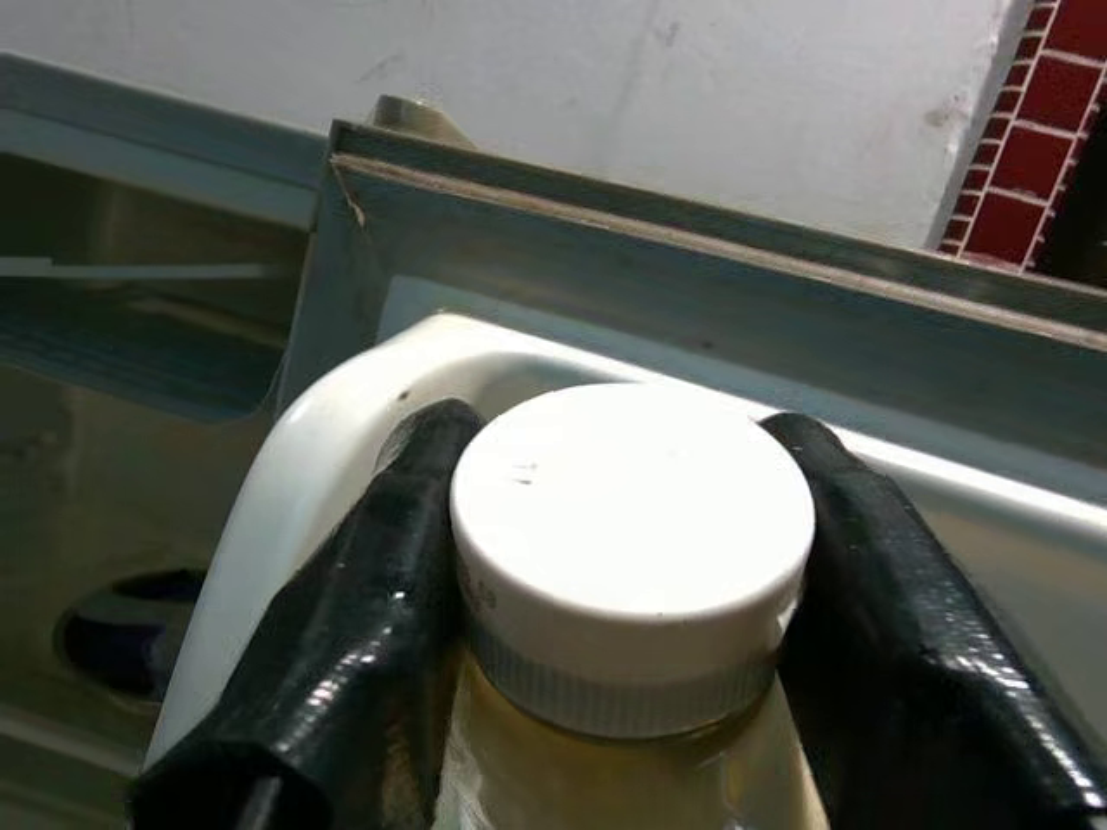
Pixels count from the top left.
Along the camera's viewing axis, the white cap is 6.8 cm out.
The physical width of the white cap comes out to 3.3 cm.
